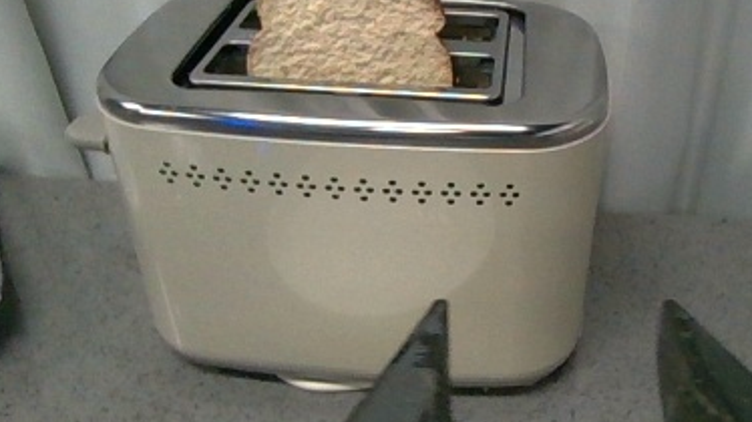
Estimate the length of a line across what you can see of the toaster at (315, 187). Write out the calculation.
Real size ≈ 23.6 cm
Endpoints: (116, 175), (596, 205)
Size in the image = √((596 - 116)² + (205 - 175)²) = 481 px
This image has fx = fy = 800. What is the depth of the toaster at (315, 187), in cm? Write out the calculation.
Depth = focal length · real size / size in the image = 800 · 23.6 / 481 = 39.3 cm
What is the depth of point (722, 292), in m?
0.534
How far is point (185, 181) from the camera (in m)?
0.378
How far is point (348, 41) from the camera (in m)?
0.393
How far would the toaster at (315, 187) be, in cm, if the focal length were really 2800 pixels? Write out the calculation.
Depth = focal length · real size / size in the image = 2800 · 23.6 / 481 = 137.4 cm
